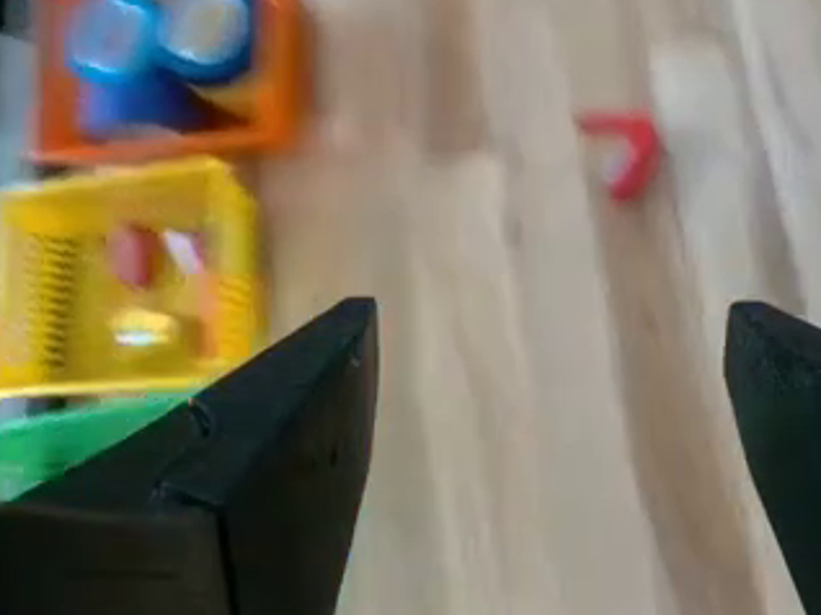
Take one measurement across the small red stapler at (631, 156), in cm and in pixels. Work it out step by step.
True size ≈ 4.4 cm
Opposite edges: (611, 111), (646, 189)
Apparent size = √((646 − 611)² + (189 − 111)²) = 85 px
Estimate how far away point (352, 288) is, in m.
0.443
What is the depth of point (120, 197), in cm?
45.9
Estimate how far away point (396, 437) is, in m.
0.416
